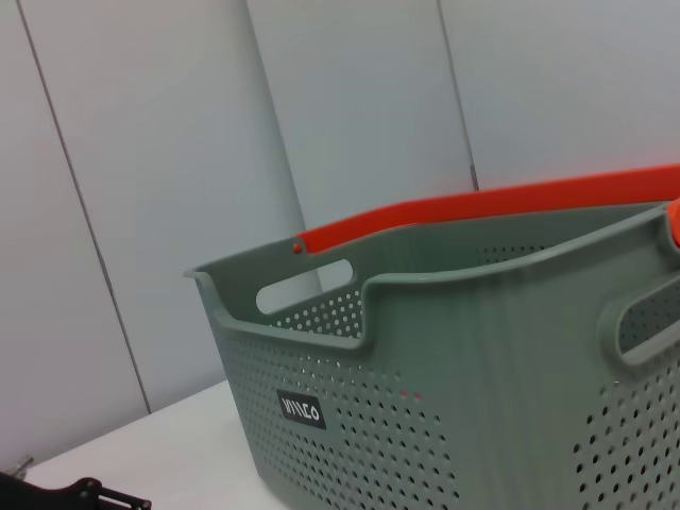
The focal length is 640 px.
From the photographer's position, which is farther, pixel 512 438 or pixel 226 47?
pixel 226 47

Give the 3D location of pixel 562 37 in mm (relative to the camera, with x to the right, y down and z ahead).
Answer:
(155, -157, 464)

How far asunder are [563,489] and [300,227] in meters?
0.700

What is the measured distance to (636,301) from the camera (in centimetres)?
29.7

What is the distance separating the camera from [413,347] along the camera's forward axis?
30.4 centimetres

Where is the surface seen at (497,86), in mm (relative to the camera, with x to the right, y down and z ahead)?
(124, -140, 528)

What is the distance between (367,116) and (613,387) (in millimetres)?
460

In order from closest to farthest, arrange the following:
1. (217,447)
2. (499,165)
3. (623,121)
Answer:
(623,121) < (499,165) < (217,447)

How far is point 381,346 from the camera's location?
322 millimetres

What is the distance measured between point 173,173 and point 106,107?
114mm

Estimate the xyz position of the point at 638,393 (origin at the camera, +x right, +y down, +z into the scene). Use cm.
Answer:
(14.1, 6.6, 31.3)

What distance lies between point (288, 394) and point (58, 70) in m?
0.572

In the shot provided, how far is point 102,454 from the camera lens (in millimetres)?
725

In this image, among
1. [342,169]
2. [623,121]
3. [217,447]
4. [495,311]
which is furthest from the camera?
[342,169]

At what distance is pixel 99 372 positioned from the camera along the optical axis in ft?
2.714

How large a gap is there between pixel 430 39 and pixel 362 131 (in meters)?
0.158

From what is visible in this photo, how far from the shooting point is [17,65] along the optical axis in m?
0.764

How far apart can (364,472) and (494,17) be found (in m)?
0.356

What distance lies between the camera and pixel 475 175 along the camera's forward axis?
584mm

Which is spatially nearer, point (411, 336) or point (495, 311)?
point (495, 311)

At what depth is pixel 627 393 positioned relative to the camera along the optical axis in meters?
0.309

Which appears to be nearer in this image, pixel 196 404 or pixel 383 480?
pixel 383 480

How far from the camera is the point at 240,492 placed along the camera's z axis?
0.553 m
